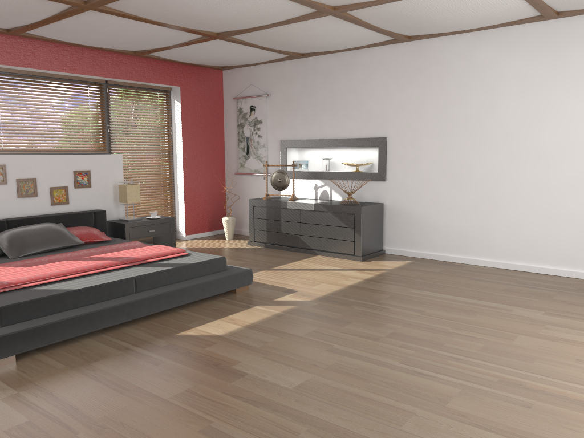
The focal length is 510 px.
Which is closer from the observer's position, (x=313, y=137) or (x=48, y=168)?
(x=48, y=168)

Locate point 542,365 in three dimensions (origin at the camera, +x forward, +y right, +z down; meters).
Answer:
(2.84, 1.41, 0.82)

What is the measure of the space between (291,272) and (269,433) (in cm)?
297

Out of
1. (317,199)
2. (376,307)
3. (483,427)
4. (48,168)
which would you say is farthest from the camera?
(317,199)

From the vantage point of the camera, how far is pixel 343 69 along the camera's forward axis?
615 centimetres

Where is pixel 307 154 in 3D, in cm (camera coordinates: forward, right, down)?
(693, 21, -88)

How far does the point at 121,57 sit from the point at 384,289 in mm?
4206

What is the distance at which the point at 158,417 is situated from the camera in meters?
2.32

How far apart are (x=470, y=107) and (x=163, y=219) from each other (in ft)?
12.1

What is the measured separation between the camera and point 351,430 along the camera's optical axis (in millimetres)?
2193

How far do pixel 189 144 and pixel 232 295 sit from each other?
3.33m

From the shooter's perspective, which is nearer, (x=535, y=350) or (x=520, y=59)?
(x=535, y=350)

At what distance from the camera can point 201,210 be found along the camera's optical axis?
23.9 feet

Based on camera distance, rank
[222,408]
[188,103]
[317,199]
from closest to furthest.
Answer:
[222,408]
[317,199]
[188,103]

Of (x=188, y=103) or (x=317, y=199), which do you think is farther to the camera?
(x=188, y=103)

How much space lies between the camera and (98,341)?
3255 millimetres

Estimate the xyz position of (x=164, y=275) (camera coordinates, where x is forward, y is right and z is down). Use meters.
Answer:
(3.90, -0.98, 0.43)

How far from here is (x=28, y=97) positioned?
5486mm

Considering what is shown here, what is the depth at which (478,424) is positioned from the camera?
2235 mm

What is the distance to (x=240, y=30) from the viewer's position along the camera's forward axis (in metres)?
4.85

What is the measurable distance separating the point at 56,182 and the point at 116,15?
2.12 m

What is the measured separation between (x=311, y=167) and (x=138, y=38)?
2839mm

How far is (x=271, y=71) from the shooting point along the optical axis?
22.5 ft
